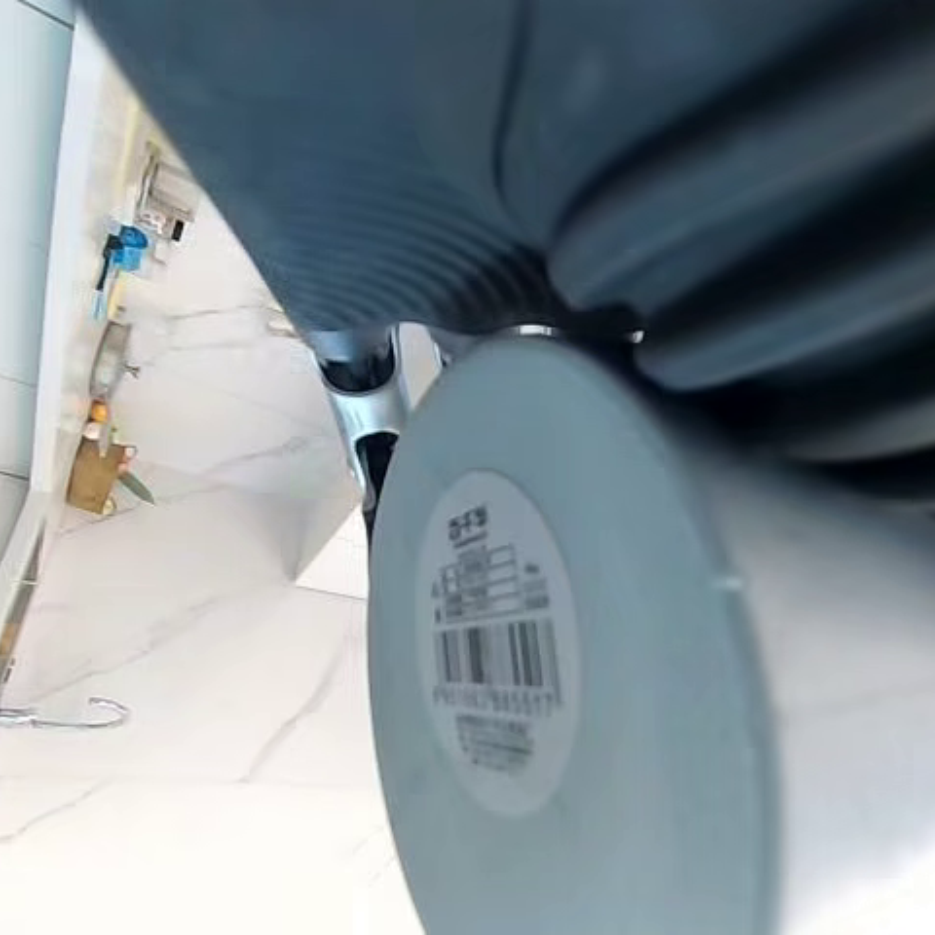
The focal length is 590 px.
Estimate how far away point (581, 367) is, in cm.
6.5
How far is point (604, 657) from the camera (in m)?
0.070
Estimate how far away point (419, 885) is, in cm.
9.8
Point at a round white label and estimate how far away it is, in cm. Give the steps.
Pixel: (497, 628)
Edges: (498, 474), (498, 811)
Size in pixels = 811 - 474 = 337 px
Actual size ≈ 4.6 cm
Depth = focal length * actual size / size in pixels = 590 * 4.6 / 337 = 8.1 cm
